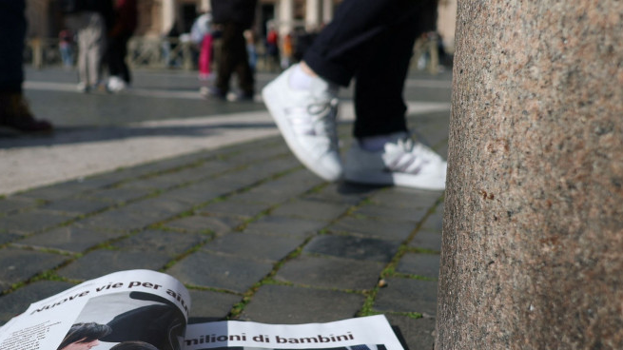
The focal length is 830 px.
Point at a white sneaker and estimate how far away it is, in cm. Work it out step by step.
Pixel: (307, 122)
Edge pixels: (282, 72), (336, 179)
Size in pixels = sqrt((336 - 282)**2 + (179 - 72)**2) = 120 px
True size ~ 18.4 cm
Distance from the camera = focal length * true size / size in pixels = 830 * 18.4 / 120 = 127.3 cm
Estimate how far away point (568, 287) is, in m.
0.432
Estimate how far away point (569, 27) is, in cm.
42.2
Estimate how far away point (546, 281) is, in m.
0.445
